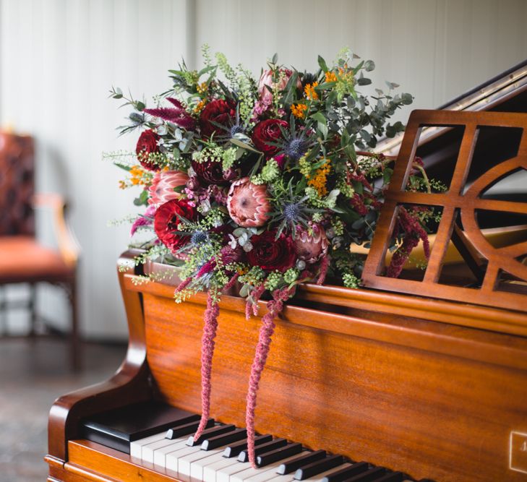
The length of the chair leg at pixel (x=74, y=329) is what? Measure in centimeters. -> 34
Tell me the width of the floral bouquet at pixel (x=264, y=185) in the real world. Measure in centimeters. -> 51
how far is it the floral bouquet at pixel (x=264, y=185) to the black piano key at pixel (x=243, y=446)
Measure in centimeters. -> 40
